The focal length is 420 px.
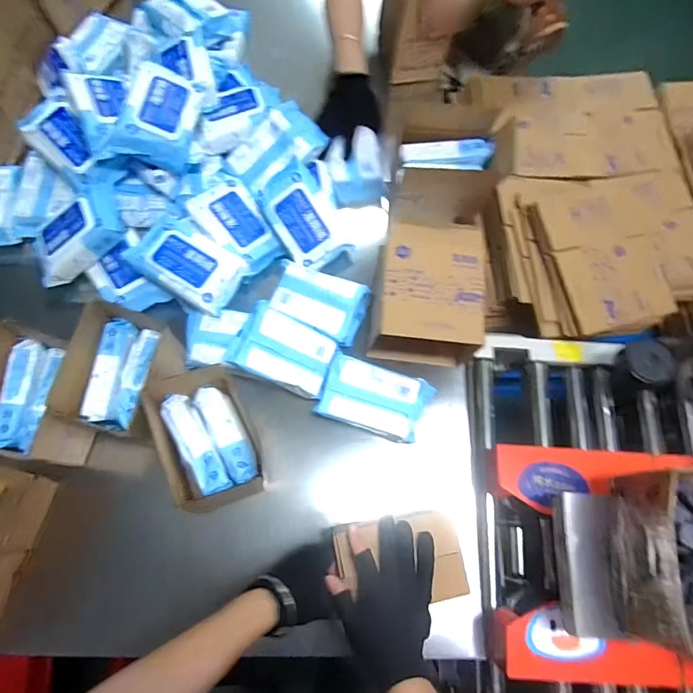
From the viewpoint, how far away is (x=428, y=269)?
2.179ft

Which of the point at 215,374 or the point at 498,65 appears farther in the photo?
the point at 498,65

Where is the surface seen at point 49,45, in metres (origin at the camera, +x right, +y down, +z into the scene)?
(-0.593, -0.591, 0.895)

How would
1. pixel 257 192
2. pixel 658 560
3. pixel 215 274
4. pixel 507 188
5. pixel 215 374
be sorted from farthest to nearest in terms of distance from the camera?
1. pixel 507 188
2. pixel 257 192
3. pixel 215 274
4. pixel 215 374
5. pixel 658 560

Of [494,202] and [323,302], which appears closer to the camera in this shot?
[323,302]

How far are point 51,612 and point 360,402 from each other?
0.53 meters

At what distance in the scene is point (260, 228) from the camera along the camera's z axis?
2.500 feet

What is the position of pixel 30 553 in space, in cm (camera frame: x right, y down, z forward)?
(-47.0, 30.9, 58.8)

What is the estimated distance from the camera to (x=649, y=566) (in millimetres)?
452

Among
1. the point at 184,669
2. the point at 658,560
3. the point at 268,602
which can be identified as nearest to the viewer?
the point at 184,669

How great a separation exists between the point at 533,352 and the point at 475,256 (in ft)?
0.68

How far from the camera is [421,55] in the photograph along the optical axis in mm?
941

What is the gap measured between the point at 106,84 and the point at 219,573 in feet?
2.75

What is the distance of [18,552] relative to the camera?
1.882ft

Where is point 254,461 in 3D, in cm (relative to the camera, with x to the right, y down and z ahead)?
(-12.2, 15.2, 53.8)

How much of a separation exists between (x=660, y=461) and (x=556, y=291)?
0.32 meters

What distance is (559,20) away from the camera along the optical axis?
1405 millimetres

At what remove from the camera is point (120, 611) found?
0.58 meters

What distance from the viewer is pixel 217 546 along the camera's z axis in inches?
25.34

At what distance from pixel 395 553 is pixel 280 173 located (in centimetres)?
63.0

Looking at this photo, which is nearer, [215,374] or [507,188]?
[215,374]

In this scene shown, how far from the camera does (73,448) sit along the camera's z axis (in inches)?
23.56

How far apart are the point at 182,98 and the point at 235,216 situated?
0.21 meters
